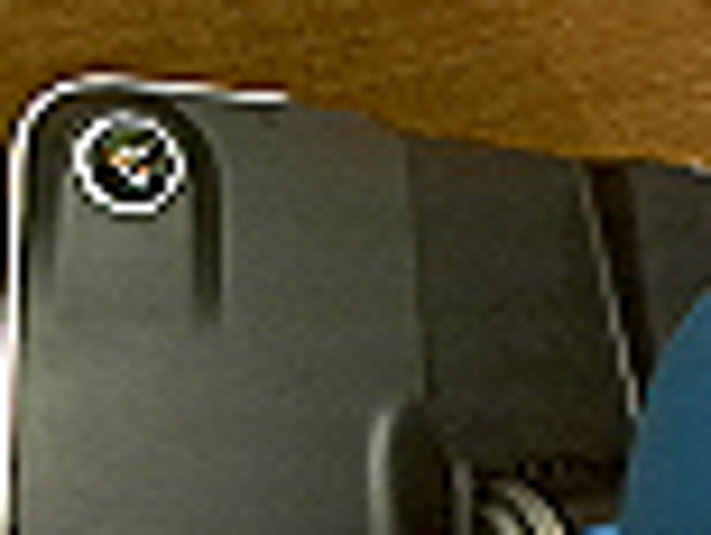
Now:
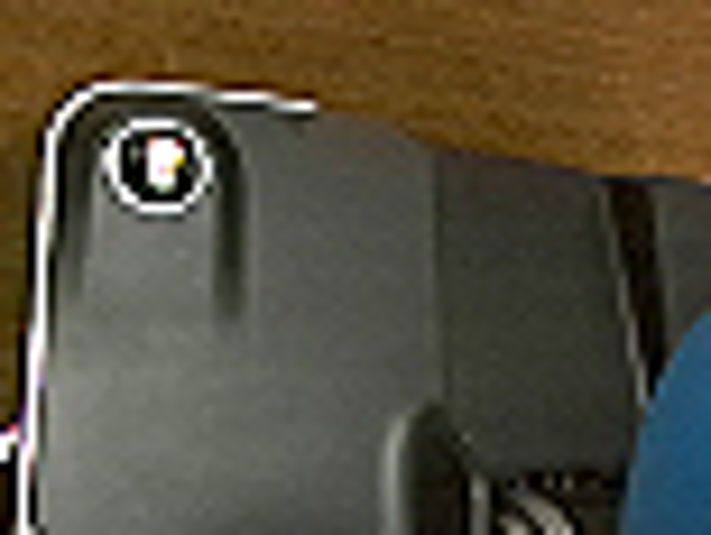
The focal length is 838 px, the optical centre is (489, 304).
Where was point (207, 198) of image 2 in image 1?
[180, 196]
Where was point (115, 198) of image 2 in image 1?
[87, 199]
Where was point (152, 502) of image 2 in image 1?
[133, 503]
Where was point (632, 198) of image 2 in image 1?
[614, 183]
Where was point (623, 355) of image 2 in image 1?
[604, 337]
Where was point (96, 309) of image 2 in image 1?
[70, 310]
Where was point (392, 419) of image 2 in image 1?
[376, 412]
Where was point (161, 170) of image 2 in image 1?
[133, 169]
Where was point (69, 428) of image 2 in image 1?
[45, 431]
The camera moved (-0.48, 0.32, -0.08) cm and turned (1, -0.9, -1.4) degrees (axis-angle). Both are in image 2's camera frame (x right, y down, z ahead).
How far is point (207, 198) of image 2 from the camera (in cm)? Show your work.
Same point in image 1: (180, 196)
Lens distortion: small
With the camera's turn undone = (180, 196) rotated by (-1, 0.9, 1.4) degrees = (198, 204)
Shift in x = 198 - 207 = -9 px, too small to triangulate
Depth: about 48.7 cm
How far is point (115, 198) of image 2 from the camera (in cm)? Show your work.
Same point in image 1: (87, 199)
Lens distortion: small
With the camera's turn undone = (87, 199) rotated by (-1, 0.9, 1.4) degrees = (106, 205)
Shift in x = 106 - 115 = -9 px, too small to triangulate
Depth: about 46.4 cm
